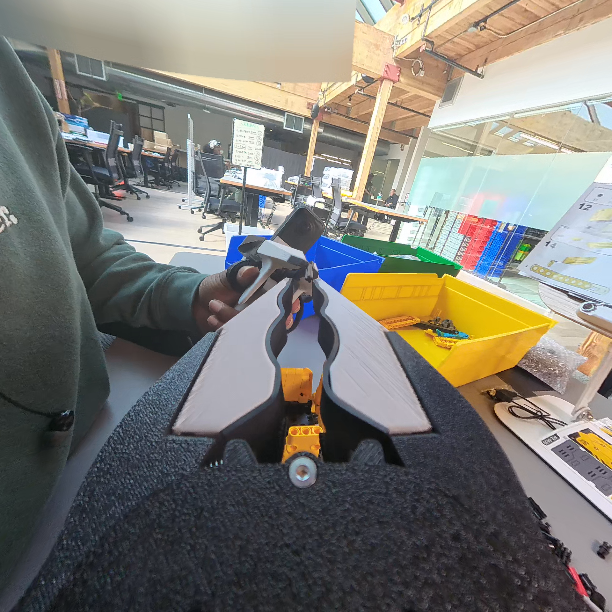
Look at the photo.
Query: Estimate how far from the lens the surface at (284,236) is.
[A] 9.1 centimetres
[B] 31.4 centimetres
[C] 16.9 centimetres
[D] 4.9 centimetres
Result: [B]
Query: Could you check if the surface at (411,603) is closer to the camera than 1.8 centimetres?
[A] No
[B] Yes
Result: [A]
Query: In terms of distance to the camera, which is greater: the surface at (183,253) or the surface at (586,397)?
[A] the surface at (183,253)
[B] the surface at (586,397)
Result: [A]
Query: The surface at (136,337) or the surface at (572,41): which one is nearer the camera?
[A] the surface at (572,41)
[B] the surface at (136,337)
Result: [B]
Query: I'd like the distance from the camera to the surface at (447,425).
[A] 16.6 centimetres
[B] 26.6 centimetres
[C] 10.3 centimetres
[D] 6.4 centimetres
Result: [D]
Query: Please determine how far apart the surface at (411,603) and the surface at (572,41) are.
[A] 256.6 centimetres
[B] 549.8 centimetres
[C] 2524.4 centimetres
[D] 1178.1 centimetres
Result: [B]
